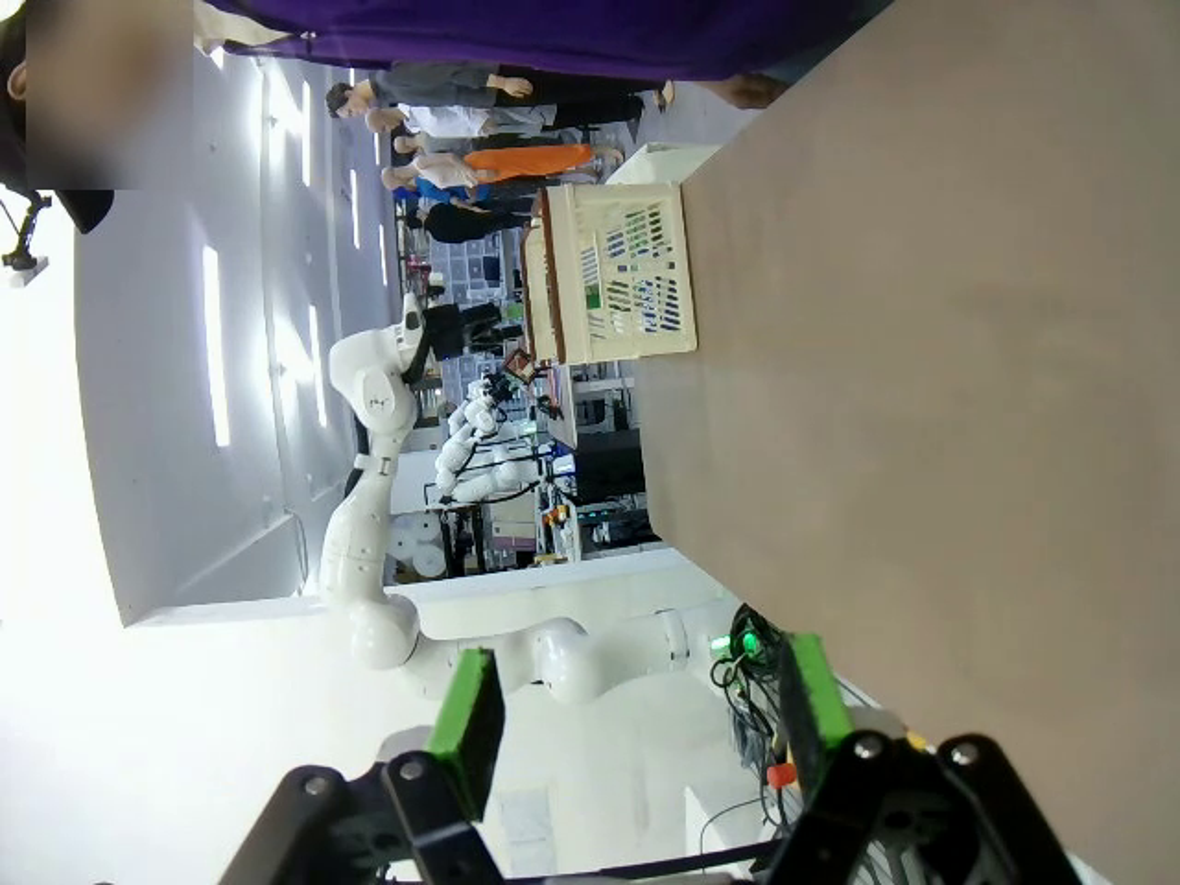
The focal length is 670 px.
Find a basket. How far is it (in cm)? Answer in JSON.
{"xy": [627, 277], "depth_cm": 86.0}
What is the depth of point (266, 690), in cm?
183.4
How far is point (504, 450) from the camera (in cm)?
302.2
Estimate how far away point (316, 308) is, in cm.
448.3
